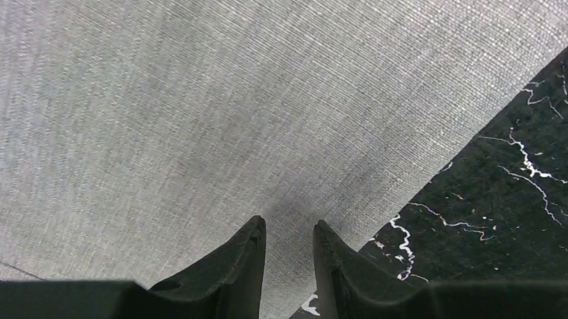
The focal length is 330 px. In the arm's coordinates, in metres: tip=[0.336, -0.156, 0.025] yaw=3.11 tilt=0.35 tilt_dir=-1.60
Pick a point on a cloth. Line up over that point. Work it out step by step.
Cloth: pixel (182, 115)
Going straight down, the gripper lands at: (287, 211)
Gap right in the image ~ -0.042 m
Gap up in the image ~ 0.048 m
Image right, in the arm's axes = (cos(yaw), sin(yaw)) = (cos(3.11), sin(3.11)) = (-1.000, 0.032)
Image up, in the arm's axes = (-sin(yaw), cos(yaw)) = (-0.032, -1.000)
Move = gap right * image right + gap up * image up = -0.042 * (-1.000, 0.032) + 0.048 * (-0.032, -1.000) = (0.040, -0.049) m
New position = tip + move = (0.336, -0.156) + (0.040, -0.049) = (0.376, -0.205) m
Distance to move = sqrt(0.040**2 + (-0.049)**2) = 0.063 m
Already lined up (within 0.02 m)? 0.063 >= 0.02, so no
